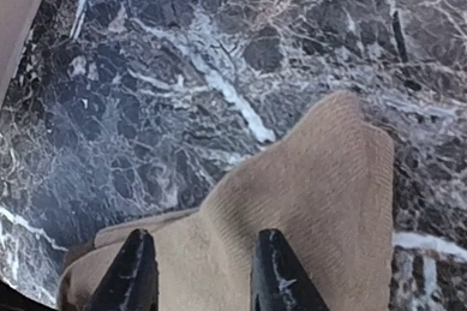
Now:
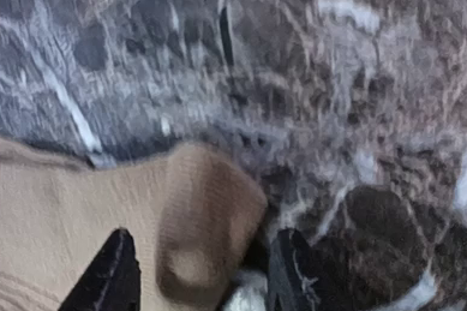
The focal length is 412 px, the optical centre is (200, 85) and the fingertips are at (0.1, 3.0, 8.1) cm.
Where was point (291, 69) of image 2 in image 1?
[455, 58]
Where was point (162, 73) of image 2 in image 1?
[340, 67]
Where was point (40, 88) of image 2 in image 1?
[201, 88]
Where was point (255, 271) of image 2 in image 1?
[427, 234]
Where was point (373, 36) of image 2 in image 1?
out of view
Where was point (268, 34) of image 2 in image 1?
[434, 31]
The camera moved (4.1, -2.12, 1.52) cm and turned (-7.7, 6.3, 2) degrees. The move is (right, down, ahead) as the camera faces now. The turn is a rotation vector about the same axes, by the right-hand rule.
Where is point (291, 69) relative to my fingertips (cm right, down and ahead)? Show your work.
Match in image 1: (455, 58)
Lens distortion: too large to triangulate
Depth ≈ 9.6 cm
Right of the camera = (x - centre x) × depth / focal length = (291 - 200) × 9.6 / 412 = 2.1 cm
Down from the camera = (y - centre y) × depth / focal length = (69 - 85) × 9.6 / 412 = -0.4 cm
Offset = (right, down, depth) - fingertips = (2.1, -0.4, 9.6) - (0.1, 3.0, 8.1) = (2.0, -3.4, 1.5) cm
If I closed now, would that point be between the fingertips? no
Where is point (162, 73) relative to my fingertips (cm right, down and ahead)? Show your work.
Match in image 1: (340, 67)
Lens distortion: small
Corrected for the turn = (340, 67) rotated by (7.7, -6.3, -2) degrees = (291, 8)
Shift in x = 291 - 162 = 129 px
Pixels from centre = 291 - 200 = 91 px
Depth = (focal length × move right - pixels from centre × move ahead) / shift = (412 × 4.1 - 91 × 1.52) / 129 = (1689.2 - 138.32) / 129 = 1550.88 / 129 = 12.0 cm
Right of the camera = (x - centre x) × depth / focal length = (162 - 200) × 12.0 / 412 = -1.1 cm
Down from the camera = (y - centre y) × depth / focal length = (73 - 85) × 12.0 / 412 = -0.3 cm
Offset = (right, down, depth) - fingertips = (-1.1, -0.3, 12.0) - (0.1, 3.0, 8.1) = (-1.2, -3.3, 3.9) cm
If I closed now, would that point be between the fingertips? no
